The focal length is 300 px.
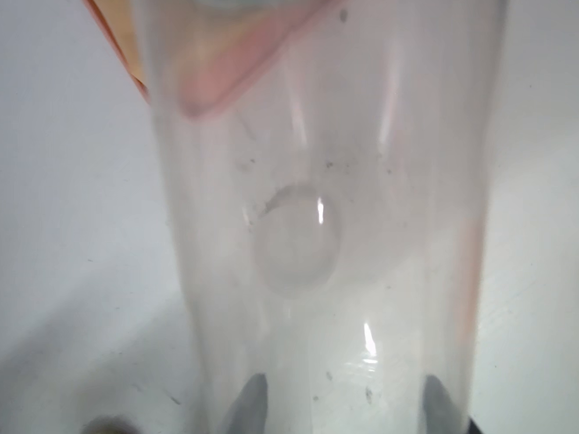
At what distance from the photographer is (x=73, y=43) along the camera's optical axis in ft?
0.789

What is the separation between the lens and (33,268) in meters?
0.264

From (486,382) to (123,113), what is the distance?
0.293 m

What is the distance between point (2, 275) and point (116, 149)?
13.7 cm

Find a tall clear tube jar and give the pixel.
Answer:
(319,190)

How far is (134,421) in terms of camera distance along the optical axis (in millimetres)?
245

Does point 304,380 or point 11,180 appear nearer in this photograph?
point 304,380

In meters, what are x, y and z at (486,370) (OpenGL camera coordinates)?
(0.121, -0.089, -0.162)

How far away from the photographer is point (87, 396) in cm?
25.7

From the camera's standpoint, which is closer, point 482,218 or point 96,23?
point 482,218

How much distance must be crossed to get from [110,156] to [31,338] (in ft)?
0.497

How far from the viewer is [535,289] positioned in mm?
151

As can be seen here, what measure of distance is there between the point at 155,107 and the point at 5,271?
176mm

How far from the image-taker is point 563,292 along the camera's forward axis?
14.6 cm

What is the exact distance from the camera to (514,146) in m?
0.151

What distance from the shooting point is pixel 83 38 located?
23.8 cm

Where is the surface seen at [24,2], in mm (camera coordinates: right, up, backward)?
(-185, 143, -252)
